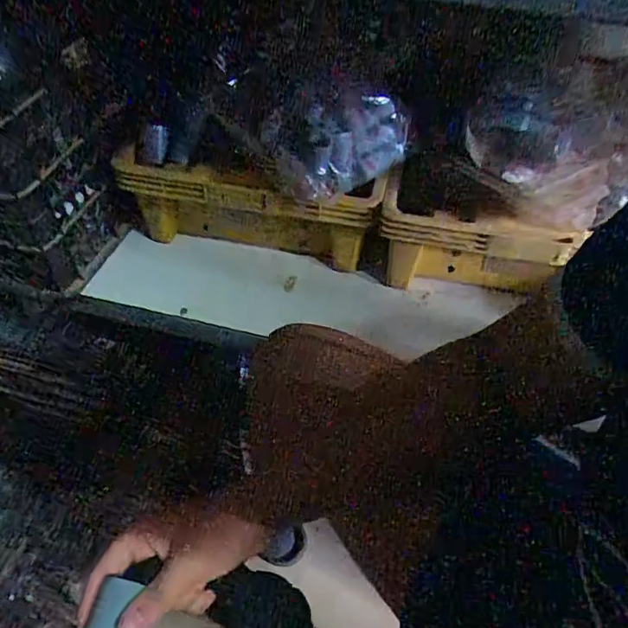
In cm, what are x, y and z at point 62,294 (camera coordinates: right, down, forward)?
(-32.7, -2.5, 69.9)

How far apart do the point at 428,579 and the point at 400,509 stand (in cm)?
6.2

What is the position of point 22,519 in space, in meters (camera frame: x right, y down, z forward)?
(-0.394, 0.278, 0.728)

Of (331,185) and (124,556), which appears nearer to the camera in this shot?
(124,556)

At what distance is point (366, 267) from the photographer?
730 millimetres

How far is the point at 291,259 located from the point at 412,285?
0.170 m

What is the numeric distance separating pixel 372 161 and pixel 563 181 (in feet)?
0.688

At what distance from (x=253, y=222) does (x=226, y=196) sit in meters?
0.057

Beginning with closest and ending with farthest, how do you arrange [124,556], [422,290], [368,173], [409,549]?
[124,556] < [409,549] < [368,173] < [422,290]

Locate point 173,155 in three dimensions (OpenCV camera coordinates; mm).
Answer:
(-170, -192, 650)

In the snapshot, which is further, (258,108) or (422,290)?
(422,290)

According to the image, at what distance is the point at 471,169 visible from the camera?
2.041ft

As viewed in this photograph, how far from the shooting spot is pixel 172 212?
28.91 inches

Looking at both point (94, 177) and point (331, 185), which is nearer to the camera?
point (331, 185)

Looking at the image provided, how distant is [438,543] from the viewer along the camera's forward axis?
0.472 metres

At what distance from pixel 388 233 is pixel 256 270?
0.211 m

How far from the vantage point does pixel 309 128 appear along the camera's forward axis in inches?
22.68

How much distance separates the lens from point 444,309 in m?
0.704

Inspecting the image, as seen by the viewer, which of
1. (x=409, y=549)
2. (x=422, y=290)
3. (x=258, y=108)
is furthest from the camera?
(x=422, y=290)

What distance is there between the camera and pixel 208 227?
2.478 ft

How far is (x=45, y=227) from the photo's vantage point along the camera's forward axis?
0.646m

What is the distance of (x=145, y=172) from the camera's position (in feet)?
2.210

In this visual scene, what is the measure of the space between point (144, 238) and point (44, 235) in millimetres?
153
